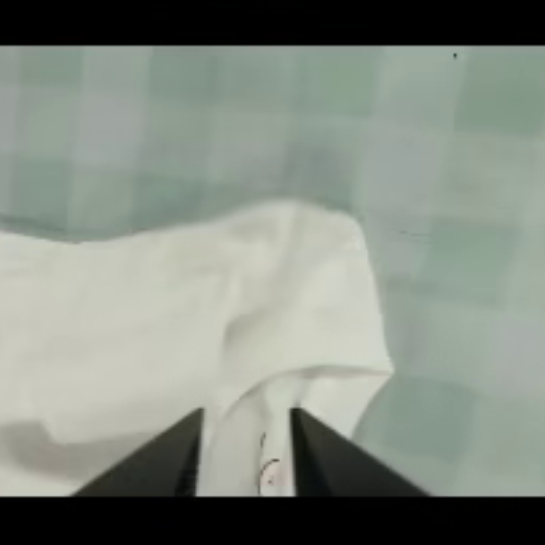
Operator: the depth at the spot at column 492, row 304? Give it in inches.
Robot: 12.0 inches.
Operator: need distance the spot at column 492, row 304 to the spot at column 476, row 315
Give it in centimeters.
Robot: 0.9 centimeters.
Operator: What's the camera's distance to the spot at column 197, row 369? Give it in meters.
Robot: 0.332 meters.
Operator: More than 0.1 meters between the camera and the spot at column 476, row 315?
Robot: Yes.
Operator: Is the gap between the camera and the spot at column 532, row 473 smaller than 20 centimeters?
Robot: No.
